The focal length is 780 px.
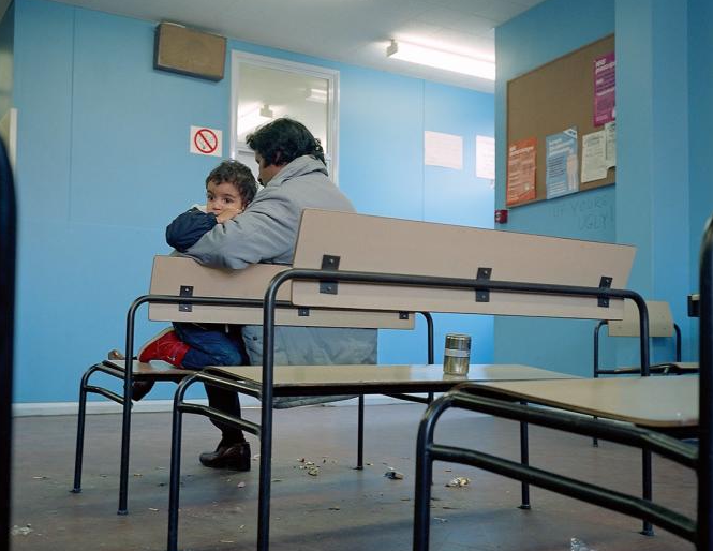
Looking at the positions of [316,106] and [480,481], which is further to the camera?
[316,106]

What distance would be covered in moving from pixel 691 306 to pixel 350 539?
1.90 meters

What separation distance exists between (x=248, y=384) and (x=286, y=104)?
4847 mm

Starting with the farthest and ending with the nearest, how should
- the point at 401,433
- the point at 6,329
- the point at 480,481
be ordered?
the point at 401,433, the point at 480,481, the point at 6,329

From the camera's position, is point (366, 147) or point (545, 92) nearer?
point (545, 92)

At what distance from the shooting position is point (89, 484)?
2.62 meters

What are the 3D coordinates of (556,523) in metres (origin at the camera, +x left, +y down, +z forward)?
(-0.55, 0.68, 2.12)

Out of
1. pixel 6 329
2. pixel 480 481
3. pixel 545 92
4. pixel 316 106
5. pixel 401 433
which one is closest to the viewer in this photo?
pixel 6 329

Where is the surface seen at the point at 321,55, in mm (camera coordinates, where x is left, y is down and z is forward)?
(277, -1725, 6170)

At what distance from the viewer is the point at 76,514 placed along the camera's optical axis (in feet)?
7.14

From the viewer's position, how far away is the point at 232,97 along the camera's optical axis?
5.80 metres

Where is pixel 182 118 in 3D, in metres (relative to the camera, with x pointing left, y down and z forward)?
(1.24, -1.12, 5.61)

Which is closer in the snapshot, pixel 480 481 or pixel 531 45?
pixel 480 481

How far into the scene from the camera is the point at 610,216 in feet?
15.0

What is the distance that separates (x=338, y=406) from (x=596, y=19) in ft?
10.2

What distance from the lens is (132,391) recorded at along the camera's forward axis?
7.53 feet

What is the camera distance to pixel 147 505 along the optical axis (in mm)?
2310

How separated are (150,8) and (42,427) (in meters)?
2.87

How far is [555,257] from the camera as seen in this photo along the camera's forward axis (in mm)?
1730

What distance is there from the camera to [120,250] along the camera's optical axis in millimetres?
5298

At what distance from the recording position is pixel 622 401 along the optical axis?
93 centimetres

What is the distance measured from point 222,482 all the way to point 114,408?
2.70m

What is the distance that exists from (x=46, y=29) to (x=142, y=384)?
3.48 meters
